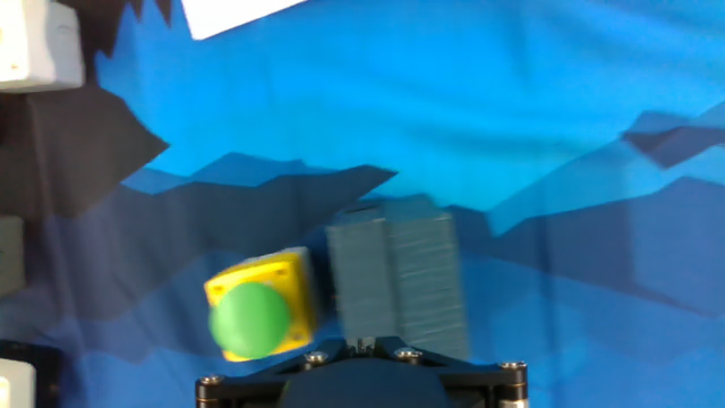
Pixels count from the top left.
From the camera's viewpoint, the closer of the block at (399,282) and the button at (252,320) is the block.
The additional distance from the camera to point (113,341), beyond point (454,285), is 7.3 in.
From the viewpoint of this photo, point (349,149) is 17.8 in away.
